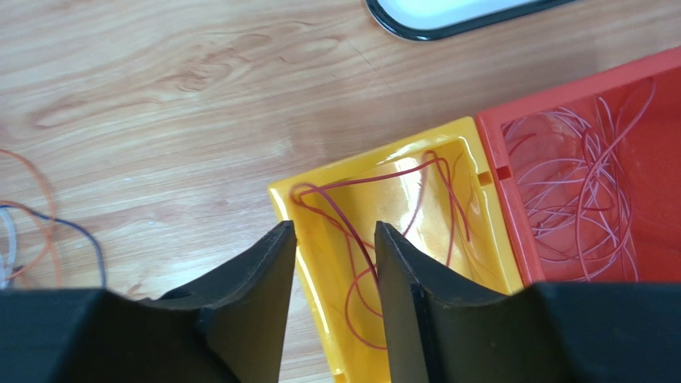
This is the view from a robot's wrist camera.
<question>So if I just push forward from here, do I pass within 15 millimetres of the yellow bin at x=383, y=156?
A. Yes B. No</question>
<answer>B</answer>
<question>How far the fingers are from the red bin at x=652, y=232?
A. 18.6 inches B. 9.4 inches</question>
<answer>B</answer>
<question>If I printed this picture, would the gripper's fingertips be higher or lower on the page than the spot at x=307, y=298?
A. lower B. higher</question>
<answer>B</answer>
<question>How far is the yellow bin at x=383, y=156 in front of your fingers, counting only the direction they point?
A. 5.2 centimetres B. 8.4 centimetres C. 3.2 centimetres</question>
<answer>A</answer>
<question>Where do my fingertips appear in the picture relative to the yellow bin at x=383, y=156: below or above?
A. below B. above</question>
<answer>A</answer>
